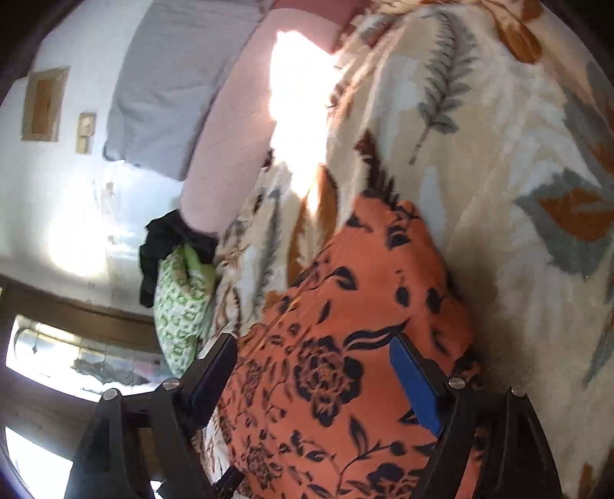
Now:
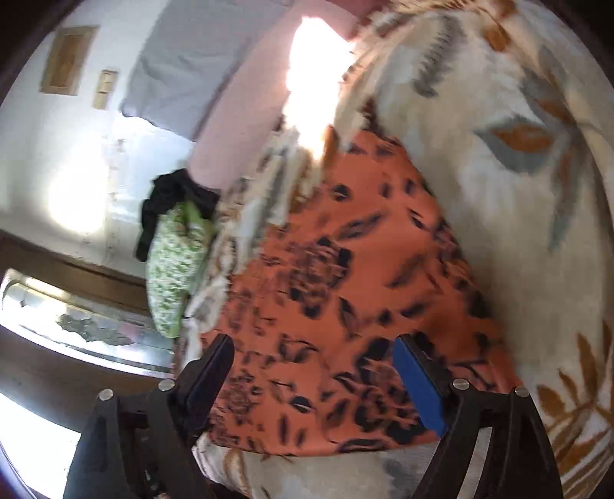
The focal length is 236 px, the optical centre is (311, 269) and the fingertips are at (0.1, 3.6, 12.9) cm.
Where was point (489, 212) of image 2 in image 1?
[530, 337]
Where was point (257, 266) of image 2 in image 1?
[261, 338]
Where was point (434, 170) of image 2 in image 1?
[461, 257]
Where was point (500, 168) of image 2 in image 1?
[548, 264]
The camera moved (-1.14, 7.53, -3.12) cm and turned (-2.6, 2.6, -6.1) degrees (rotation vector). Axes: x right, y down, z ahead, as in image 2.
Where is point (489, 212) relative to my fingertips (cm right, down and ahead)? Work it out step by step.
Same point in image 1: (530, 337)
Lens distortion: too large to triangulate
Depth: about 11.5 cm
Right of the camera: about 11.3 cm
Down from the camera: about -3.6 cm
Offset = (right, down, depth) - fingertips = (11.3, -3.6, 11.5) - (0.1, 3.6, 12.9) = (11.2, -7.2, -1.4) cm
Between the fingers? no
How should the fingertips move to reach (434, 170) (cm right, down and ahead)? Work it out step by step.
Same point in image 1: (461, 257)
Lens distortion: too large to triangulate
Depth: about 15.9 cm
Right of the camera: about 9.9 cm
Down from the camera: about -8.0 cm
Offset = (right, down, depth) - fingertips = (9.9, -8.0, 15.9) - (0.1, 3.6, 12.9) = (9.8, -11.6, 3.0) cm
Between the fingers? no
